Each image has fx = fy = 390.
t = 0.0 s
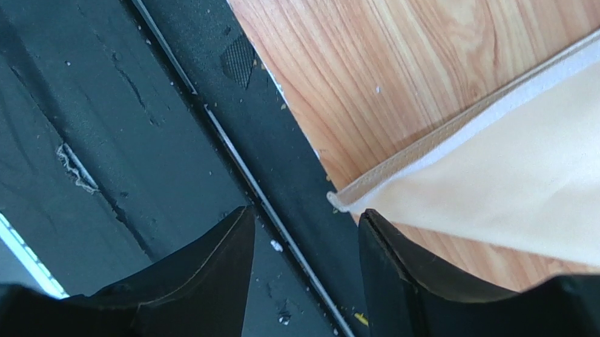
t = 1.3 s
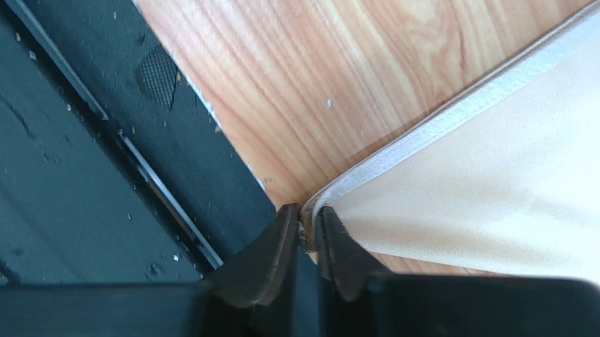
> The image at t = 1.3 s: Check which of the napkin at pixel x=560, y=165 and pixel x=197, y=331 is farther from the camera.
The napkin at pixel x=560, y=165
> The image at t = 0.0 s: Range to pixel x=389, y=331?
About 3.6 inches
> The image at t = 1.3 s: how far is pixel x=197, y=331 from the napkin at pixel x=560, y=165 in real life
About 6.1 inches
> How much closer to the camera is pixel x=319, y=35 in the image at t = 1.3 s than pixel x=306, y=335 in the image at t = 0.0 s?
2.9 inches
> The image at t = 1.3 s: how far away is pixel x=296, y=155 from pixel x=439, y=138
About 2.1 inches
